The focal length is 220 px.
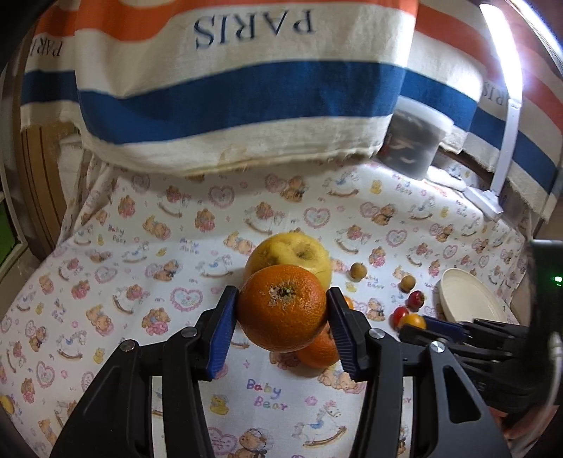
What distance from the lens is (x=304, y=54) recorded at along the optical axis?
0.158 metres

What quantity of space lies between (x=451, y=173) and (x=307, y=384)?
0.465 m

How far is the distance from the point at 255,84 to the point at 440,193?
0.292m

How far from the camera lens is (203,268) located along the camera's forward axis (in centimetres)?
25.7

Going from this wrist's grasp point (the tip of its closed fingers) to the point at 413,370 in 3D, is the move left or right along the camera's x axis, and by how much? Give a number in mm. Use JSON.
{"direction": "right", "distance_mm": 50}

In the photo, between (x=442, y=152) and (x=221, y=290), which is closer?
(x=221, y=290)

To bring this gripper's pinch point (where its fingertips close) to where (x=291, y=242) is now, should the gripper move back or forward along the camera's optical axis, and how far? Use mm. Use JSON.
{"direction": "forward", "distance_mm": 77}

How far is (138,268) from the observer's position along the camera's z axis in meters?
0.245

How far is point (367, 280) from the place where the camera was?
0.293 meters

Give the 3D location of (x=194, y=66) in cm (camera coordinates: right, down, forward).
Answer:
(-8.5, -16.7, 15.3)

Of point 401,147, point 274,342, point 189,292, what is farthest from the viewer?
point 401,147

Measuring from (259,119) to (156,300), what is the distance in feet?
0.722

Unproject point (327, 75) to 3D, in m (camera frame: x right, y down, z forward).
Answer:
(0.047, -0.159, 0.169)

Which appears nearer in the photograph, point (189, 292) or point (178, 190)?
point (189, 292)

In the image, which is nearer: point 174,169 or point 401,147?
point 174,169

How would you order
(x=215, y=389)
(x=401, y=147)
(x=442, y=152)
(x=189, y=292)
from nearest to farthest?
(x=215, y=389) < (x=189, y=292) < (x=401, y=147) < (x=442, y=152)

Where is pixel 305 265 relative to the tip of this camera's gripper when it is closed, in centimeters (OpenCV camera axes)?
(2.2, -0.8, 6.0)

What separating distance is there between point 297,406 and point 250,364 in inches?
2.29

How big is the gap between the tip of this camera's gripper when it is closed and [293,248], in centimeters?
8.0

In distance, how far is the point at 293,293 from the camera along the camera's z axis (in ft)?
0.331

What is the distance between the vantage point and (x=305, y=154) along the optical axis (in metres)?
0.212

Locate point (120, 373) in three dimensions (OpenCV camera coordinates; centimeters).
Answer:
(-5.4, 4.7, 4.7)

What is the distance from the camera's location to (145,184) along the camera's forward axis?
27.1 cm

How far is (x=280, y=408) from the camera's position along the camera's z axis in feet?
0.462

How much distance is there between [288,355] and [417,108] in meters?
0.327

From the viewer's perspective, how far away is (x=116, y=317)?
17.4 cm

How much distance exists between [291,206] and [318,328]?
0.207 meters
